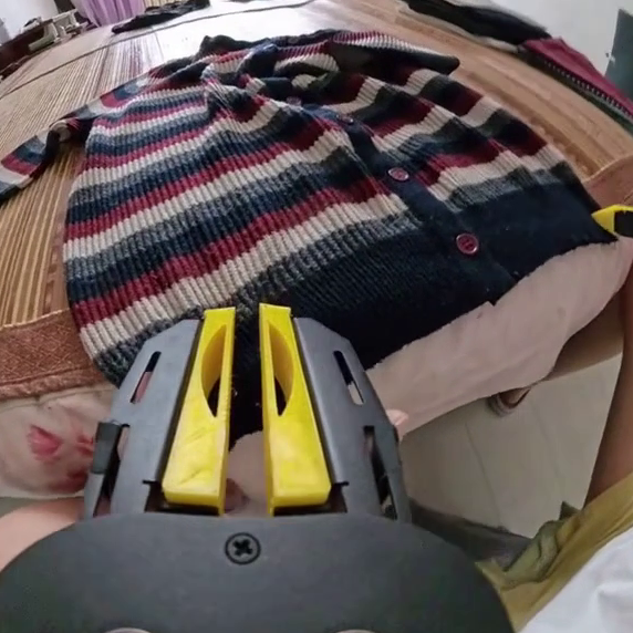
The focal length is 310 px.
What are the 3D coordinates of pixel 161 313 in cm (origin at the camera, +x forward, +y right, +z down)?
(21.6, -11.7, -0.2)

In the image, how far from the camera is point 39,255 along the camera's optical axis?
0.261m

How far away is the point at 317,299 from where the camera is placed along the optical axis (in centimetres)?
23.6

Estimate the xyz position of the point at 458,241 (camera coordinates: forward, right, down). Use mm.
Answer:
(272, 132, -66)

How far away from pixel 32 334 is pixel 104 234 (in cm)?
12.7

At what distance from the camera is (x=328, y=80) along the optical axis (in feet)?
1.354

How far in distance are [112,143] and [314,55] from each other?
35.7 cm

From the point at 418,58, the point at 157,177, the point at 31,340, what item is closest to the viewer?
the point at 31,340

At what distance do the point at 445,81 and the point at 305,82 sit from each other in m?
0.234

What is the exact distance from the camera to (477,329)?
0.978 feet

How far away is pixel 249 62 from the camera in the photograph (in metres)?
0.418

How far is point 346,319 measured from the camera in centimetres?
23.6

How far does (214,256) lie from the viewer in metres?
0.248

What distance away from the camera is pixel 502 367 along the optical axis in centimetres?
34.3

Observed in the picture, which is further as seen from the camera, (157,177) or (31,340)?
(157,177)

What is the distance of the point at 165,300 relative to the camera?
0.734ft

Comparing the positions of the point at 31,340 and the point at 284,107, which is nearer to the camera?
the point at 31,340

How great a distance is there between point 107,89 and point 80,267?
2.065 feet

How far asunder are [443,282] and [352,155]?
0.535 ft

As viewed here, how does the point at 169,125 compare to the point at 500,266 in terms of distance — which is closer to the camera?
the point at 500,266

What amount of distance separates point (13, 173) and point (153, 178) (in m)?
0.363

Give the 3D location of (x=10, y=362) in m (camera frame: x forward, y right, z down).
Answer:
(0.195, -0.280, 0.046)

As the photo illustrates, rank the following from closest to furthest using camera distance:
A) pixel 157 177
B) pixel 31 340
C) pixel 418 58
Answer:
pixel 31 340 → pixel 157 177 → pixel 418 58
